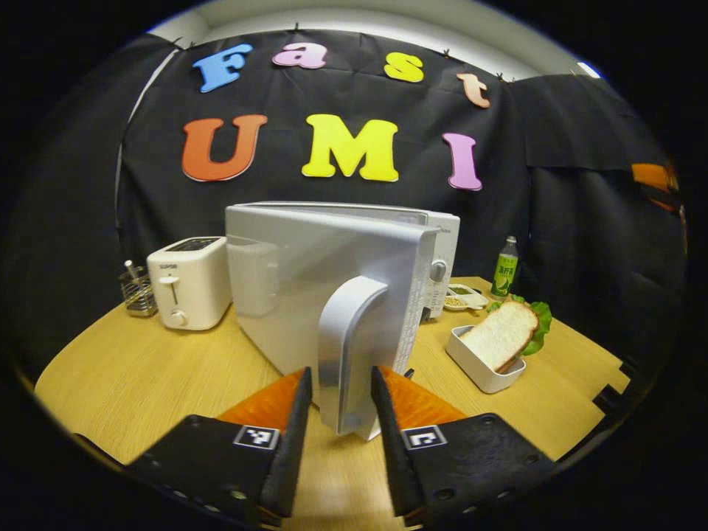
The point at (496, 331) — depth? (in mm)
Around 295 mm.
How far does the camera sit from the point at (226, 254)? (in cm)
Around 43 cm.
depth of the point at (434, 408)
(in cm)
Around 9 cm.
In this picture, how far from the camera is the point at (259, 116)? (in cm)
Around 60 cm.
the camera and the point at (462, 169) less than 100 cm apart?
Yes.
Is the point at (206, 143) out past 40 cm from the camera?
Yes.
